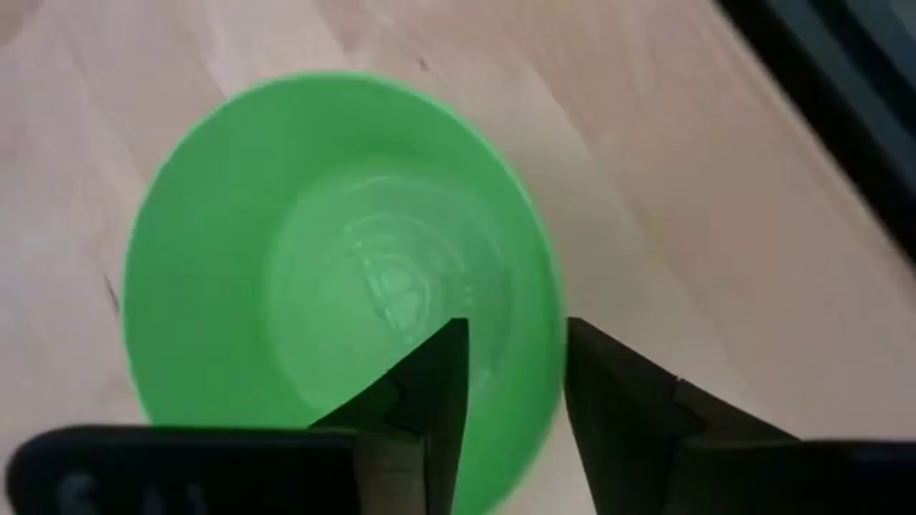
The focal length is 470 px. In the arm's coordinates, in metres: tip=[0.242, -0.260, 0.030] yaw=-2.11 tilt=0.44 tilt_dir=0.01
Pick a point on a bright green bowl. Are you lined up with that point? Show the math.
Bright green bowl: at (338, 229)
Spot straight below the gripper: (516, 332)
Gap right in the picture ≈ -0.052 m
Gap up in the picture ≈ 0.030 m
Picture right, in the arm's axes = (cos(yaw), sin(yaw)) = (cos(-2.11), sin(-2.11)) = (-0.513, -0.858)
Picture up, in the arm's axes = (-sin(yaw), cos(yaw)) = (0.858, -0.513)
Move = gap right × picture right + gap up × picture up = -0.052 × (-0.513, -0.858) + 0.030 × (0.858, -0.513) = (0.052, 0.029) m
New position = tip + move = (0.242, -0.260) + (0.052, 0.029) = (0.294, -0.231) m
Length of the move = √(0.052² + 0.029²) = 0.060 m
Lined up (within 0.02 m)? 0.060 ≥ 0.02, so no
